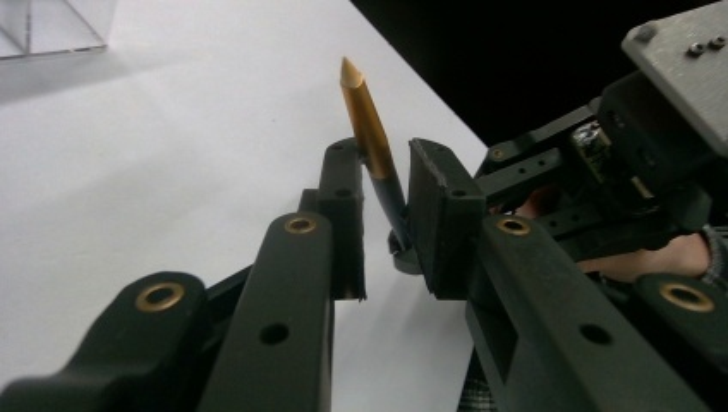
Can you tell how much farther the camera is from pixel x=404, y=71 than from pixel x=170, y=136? About 24.7 cm.
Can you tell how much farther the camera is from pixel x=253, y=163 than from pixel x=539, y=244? About 16.9 cm.
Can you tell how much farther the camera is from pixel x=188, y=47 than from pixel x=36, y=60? About 7.1 cm.
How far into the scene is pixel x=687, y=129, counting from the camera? About 12.5 cm.
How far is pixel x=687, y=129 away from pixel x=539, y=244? About 10.0 cm.
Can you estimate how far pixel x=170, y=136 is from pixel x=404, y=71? About 32.0 cm.
